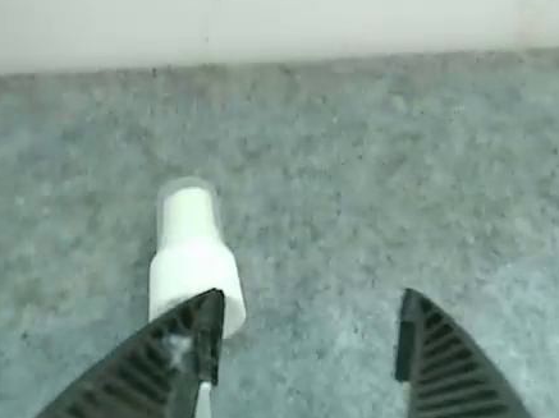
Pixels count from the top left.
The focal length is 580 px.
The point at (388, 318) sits 6 inches from the camera.
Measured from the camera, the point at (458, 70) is 9 inches away.
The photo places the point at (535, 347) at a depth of 6 inches.
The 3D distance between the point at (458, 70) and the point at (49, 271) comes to 7 inches.
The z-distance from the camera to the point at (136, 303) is 6 inches.
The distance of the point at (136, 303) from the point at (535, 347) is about 4 inches.
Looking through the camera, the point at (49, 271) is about 6 inches away.
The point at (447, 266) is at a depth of 7 inches.
